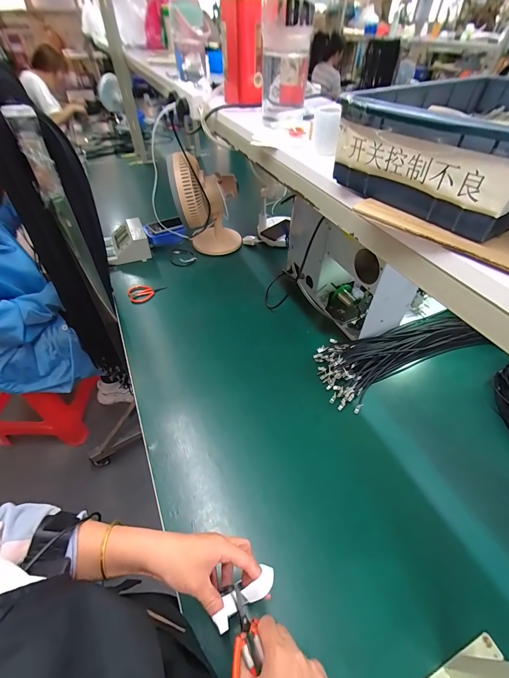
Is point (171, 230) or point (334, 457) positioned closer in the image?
point (334, 457)

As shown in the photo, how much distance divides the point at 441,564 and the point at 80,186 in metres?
1.169

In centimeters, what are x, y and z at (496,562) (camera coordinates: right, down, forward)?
(40.6, 37.5, 50.7)

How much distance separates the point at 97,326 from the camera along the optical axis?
100.9cm

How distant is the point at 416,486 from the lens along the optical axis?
0.605 metres

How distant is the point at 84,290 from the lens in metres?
0.939

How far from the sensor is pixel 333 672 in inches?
17.28

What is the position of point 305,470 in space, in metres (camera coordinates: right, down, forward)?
(0.108, 0.280, 0.641)

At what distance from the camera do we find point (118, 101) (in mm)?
2126

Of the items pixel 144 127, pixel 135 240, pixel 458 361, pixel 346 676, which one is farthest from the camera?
pixel 144 127

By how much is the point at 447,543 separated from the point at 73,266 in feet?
3.578

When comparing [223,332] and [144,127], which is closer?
[223,332]

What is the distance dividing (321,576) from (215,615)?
26.8 centimetres

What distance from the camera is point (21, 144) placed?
1.866ft

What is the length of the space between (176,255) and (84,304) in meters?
0.359

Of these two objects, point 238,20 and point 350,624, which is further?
point 238,20

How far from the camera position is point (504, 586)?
483 mm

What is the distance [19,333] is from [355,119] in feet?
3.396

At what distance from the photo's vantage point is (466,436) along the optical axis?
2.153 ft

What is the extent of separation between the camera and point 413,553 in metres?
0.535

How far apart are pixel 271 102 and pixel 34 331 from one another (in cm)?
93.5

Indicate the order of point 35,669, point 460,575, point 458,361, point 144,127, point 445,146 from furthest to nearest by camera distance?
point 144,127
point 458,361
point 460,575
point 445,146
point 35,669

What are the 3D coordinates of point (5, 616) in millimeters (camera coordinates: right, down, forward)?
(-161, 180, 196)
